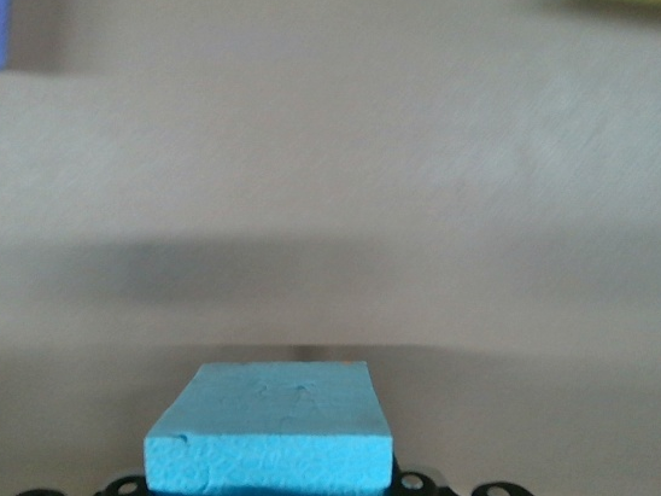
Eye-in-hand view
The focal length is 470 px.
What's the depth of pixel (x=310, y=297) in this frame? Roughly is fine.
0.20 m
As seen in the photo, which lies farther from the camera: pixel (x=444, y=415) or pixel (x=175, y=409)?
Pixel (x=444, y=415)
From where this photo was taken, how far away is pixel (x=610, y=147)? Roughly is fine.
0.19 m
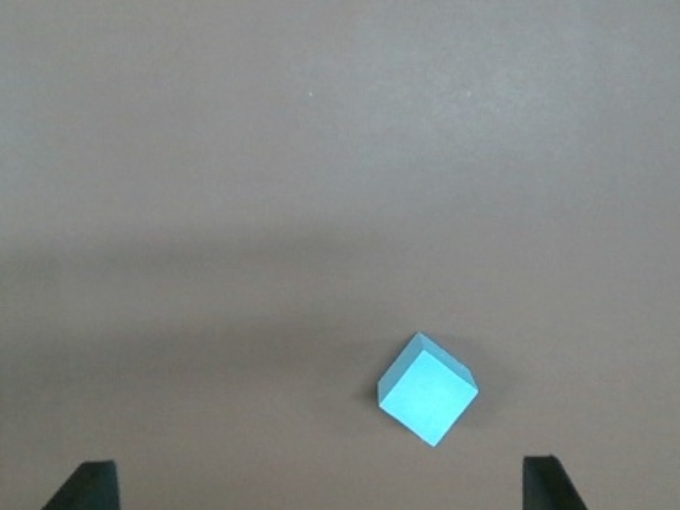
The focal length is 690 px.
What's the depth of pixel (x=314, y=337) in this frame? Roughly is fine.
0.62 m
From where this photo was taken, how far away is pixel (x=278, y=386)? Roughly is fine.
0.63 m
